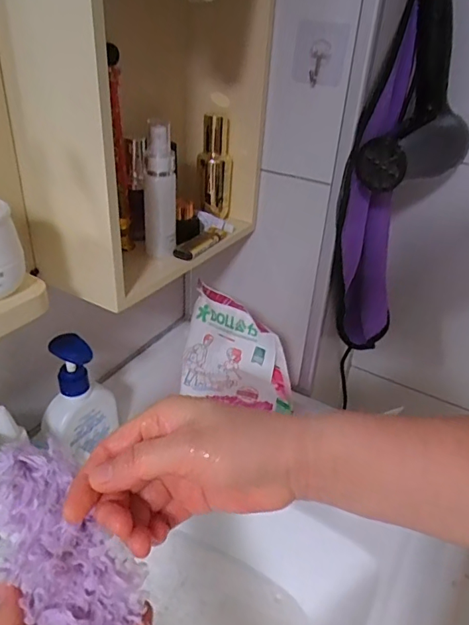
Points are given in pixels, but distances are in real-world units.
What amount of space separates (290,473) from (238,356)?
31.8cm

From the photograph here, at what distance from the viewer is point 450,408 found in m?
0.87

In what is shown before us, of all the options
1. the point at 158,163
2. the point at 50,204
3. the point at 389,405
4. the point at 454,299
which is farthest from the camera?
the point at 389,405

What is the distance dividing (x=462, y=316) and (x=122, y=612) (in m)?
0.75

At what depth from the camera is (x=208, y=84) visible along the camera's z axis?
553 mm

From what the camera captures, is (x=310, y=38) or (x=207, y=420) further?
(x=310, y=38)

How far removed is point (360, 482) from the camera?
28.0cm

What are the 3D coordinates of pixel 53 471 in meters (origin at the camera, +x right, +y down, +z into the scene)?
(-0.109, 0.096, 0.291)

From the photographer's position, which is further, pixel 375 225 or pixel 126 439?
pixel 375 225

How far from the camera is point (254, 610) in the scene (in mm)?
556

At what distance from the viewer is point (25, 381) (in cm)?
54.0

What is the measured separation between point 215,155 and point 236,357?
0.24 meters

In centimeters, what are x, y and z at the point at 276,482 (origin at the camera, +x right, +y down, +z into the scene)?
(2.3, 9.5, 26.9)

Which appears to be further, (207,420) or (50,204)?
(50,204)

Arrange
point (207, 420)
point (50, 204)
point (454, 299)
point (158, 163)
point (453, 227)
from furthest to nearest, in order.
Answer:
point (454, 299), point (453, 227), point (158, 163), point (50, 204), point (207, 420)

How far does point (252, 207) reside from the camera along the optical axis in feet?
2.00

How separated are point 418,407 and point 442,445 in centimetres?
66.1

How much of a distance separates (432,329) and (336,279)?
1.140ft

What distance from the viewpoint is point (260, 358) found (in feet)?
1.89

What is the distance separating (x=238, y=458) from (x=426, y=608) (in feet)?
1.21

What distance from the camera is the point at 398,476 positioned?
10.98 inches

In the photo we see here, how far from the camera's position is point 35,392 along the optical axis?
0.55 metres

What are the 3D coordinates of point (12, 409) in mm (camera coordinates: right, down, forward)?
(-238, 104, 519)
